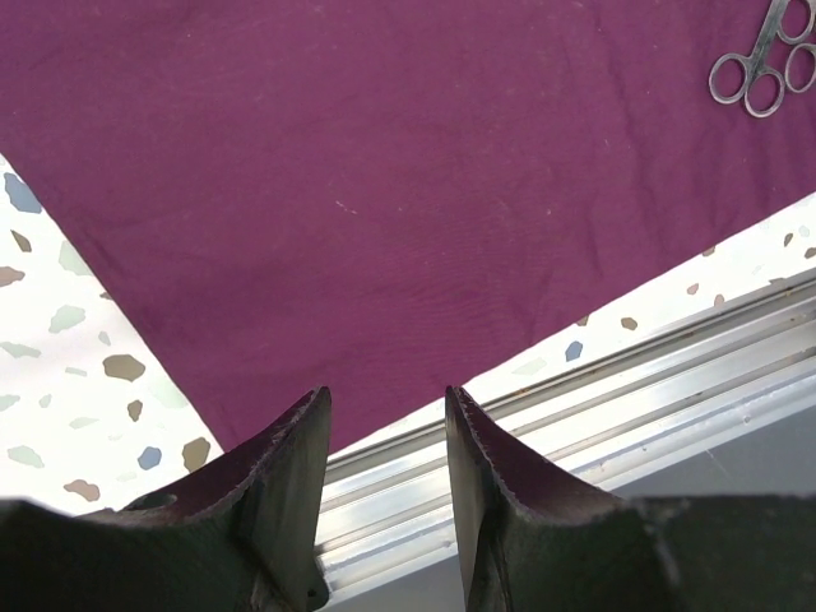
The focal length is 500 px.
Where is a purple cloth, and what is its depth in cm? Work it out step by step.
Pixel: (364, 198)
Edges: (60, 224), (749, 224)
Span in pixels = 749 - 60 = 689 px
Real span ≈ 41.2 cm
Depth = focal length · real span / span in pixels = 500 · 41.2 / 689 = 29.9 cm
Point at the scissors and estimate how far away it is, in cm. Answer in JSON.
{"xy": [755, 66], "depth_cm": 30.3}
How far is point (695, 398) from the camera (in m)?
0.362
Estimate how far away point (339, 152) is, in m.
0.265
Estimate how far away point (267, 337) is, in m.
0.283
